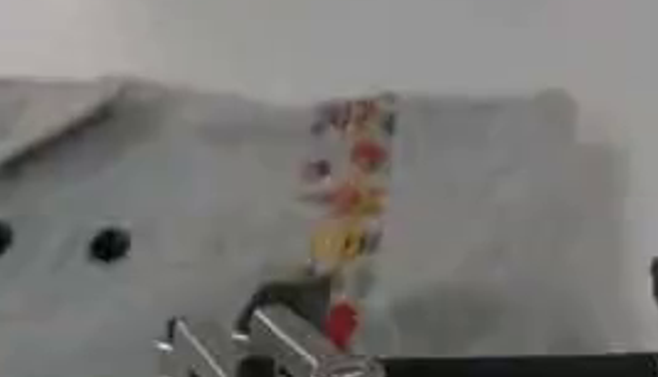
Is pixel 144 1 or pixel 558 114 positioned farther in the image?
pixel 144 1

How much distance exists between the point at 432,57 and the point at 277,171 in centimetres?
10.3

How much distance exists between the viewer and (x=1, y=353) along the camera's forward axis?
0.31m

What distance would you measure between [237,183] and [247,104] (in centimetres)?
5.9

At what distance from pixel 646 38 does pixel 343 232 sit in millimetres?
185

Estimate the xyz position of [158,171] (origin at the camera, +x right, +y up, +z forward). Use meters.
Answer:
(-0.071, 0.008, 0.372)

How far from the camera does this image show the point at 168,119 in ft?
1.32

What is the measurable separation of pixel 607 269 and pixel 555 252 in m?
0.02

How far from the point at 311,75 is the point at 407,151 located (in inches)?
3.35

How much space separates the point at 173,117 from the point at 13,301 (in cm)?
11.4

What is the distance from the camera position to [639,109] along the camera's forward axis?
0.34m

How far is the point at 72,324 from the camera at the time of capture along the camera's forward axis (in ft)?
1.02

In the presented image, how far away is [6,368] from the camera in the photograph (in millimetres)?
301

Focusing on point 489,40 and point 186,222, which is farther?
point 489,40

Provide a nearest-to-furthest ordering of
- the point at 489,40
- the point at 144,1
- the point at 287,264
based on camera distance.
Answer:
the point at 287,264 < the point at 489,40 < the point at 144,1

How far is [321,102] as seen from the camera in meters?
0.39

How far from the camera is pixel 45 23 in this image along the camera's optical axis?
0.51 meters

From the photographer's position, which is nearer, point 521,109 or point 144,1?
point 521,109

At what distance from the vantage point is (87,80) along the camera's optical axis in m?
0.44

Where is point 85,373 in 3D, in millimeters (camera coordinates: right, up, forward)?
(-78, -60, 292)

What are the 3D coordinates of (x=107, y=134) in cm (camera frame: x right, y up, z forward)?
(-10.0, 2.6, 40.2)

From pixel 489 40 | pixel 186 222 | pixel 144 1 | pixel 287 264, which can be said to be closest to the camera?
pixel 287 264

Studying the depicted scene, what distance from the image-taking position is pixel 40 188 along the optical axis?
0.38 m
